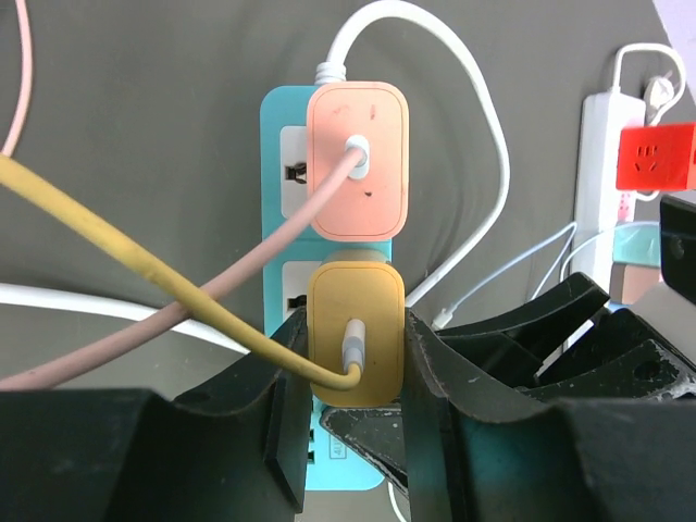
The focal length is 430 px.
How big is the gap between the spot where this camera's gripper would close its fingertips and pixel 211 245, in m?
0.096

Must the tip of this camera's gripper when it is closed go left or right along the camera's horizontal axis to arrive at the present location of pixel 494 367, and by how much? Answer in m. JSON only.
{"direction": "right", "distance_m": 0.062}

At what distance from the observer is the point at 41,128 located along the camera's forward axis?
0.530 ft

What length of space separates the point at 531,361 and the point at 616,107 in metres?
0.332

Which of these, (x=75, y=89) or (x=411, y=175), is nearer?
(x=75, y=89)

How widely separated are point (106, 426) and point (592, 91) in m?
0.500

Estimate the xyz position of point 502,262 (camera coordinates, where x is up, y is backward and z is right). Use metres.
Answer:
(-0.001, -0.364, 0.128)

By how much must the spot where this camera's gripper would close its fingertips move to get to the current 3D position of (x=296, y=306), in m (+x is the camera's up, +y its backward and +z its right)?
(0.002, -0.011, -0.022)

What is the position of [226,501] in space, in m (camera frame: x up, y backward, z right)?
(-0.035, -0.062, -0.019)

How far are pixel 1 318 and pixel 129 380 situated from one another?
0.056m

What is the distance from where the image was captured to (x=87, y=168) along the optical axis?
0.172 meters

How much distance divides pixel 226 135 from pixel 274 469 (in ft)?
0.547

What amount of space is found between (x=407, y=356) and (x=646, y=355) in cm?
8.4

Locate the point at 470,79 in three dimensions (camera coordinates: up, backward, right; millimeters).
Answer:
(132, -306, 85)

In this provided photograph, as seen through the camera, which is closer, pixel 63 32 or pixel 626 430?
pixel 626 430

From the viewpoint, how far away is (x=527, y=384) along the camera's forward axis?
19.2cm

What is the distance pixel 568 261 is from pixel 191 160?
383mm

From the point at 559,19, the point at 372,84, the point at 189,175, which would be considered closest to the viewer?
the point at 372,84

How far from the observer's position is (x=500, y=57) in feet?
1.071

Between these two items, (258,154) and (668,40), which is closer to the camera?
(258,154)

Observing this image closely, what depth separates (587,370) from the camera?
169 mm

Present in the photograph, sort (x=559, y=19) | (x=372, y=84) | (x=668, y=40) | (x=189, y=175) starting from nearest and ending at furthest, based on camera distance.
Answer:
(x=372, y=84) → (x=189, y=175) → (x=559, y=19) → (x=668, y=40)

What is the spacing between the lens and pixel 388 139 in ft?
0.372

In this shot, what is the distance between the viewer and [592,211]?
414 mm

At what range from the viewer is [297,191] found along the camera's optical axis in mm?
154

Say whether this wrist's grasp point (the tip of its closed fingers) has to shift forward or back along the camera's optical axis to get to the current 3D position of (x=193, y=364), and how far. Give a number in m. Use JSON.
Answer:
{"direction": "forward", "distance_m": 0.061}

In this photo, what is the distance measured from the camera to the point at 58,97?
163 millimetres
